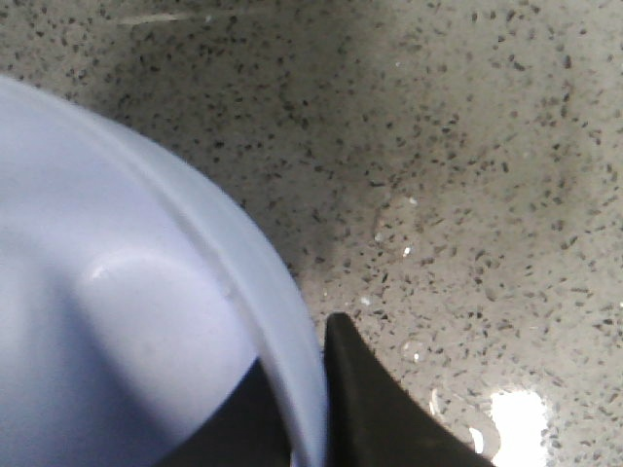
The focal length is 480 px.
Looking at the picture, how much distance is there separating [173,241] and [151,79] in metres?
0.054

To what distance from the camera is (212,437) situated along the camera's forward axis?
6.8 centimetres

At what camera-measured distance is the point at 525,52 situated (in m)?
0.138

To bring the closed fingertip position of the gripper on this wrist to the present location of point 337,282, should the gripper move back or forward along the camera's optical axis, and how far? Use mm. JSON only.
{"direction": "forward", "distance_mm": 34}

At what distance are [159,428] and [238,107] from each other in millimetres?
108

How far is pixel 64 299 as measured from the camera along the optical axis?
15.6 centimetres

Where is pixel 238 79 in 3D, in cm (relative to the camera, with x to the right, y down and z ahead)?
(-2.4, -4.5, 15.1)

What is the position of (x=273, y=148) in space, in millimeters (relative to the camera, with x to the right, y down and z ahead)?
(-13, -24, 150)

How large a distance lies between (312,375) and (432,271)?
6.8cm

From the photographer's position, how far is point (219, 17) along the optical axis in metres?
0.151

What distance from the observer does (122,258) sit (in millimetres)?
153

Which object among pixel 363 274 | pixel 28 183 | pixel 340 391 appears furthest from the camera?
pixel 363 274

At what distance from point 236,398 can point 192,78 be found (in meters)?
0.109

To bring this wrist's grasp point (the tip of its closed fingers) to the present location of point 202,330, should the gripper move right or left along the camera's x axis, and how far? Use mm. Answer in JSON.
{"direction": "left", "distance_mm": 37}

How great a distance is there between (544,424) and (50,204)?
16.0 centimetres

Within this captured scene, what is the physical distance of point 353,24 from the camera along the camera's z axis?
0.474 ft

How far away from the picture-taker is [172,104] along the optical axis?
0.154 metres

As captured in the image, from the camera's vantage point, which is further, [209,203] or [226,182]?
[226,182]

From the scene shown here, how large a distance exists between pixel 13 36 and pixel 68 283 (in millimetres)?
86

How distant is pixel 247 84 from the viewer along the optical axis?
0.493 ft

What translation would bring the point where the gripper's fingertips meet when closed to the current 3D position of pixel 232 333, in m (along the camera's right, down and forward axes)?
(-0.027, 0.003, 0.034)

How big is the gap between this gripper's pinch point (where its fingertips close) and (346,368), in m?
0.030

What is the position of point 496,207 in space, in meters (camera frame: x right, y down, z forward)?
(0.054, -0.005, 0.142)

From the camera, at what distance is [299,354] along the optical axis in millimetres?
90

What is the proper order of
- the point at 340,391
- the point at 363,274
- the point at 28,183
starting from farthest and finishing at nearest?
the point at 363,274 > the point at 28,183 > the point at 340,391

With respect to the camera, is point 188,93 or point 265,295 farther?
point 188,93
